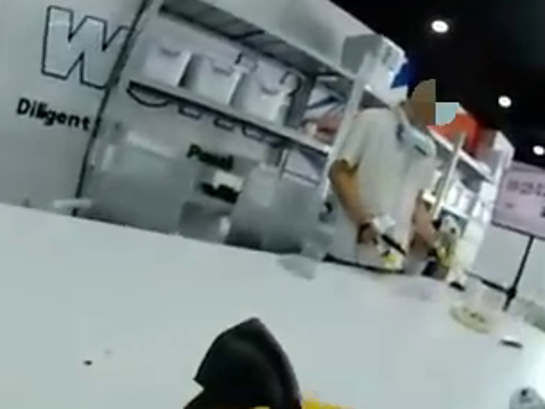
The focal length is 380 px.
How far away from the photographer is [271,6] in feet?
9.33

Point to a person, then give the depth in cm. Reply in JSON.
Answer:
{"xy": [388, 174], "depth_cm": 153.9}

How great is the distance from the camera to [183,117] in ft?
8.87

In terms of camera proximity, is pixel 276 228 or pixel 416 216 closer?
pixel 416 216

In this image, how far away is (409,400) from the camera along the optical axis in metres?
0.53

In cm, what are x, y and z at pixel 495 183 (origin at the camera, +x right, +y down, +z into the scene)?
(287.3, -31.7, 432.3)

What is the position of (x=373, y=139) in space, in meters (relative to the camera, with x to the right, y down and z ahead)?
(0.421, -0.278, 1.542)

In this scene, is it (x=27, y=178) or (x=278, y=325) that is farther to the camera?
(x=27, y=178)

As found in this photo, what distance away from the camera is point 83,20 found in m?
2.11

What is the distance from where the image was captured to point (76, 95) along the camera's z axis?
2229 millimetres

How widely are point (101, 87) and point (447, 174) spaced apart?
3.21 m

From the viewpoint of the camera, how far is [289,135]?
95.87 inches

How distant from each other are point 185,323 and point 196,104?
1997 mm

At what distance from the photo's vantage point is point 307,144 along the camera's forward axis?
2.55 m

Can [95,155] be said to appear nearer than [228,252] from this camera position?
No

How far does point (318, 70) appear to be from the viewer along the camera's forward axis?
2.85 meters

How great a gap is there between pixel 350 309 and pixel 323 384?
0.42m

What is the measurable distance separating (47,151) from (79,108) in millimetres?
357
